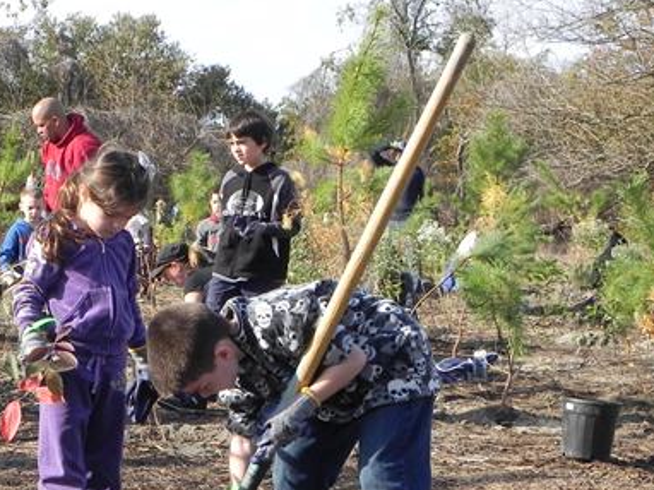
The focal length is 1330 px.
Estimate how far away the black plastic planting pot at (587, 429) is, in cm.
701.2
